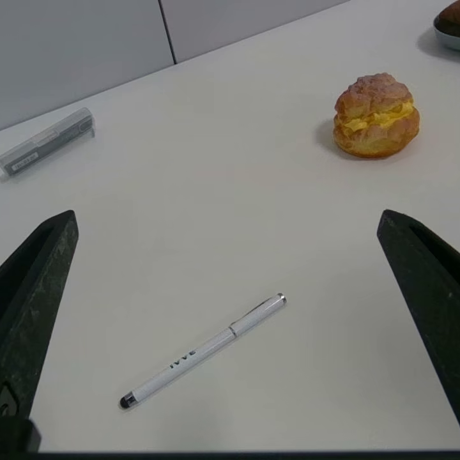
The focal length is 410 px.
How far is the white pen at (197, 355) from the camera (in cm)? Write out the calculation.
Actual size ≈ 14.0 cm
Edge pixels: (121, 407), (284, 296)
Size in pixels = √((284 - 121)² + (407 - 296)²) = 197 px
Depth = focal length · actual size / size in pixels = 410 · 14.0 / 197 = 29.1 cm
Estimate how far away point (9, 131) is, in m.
0.589
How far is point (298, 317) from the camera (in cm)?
30.1
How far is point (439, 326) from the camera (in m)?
0.094
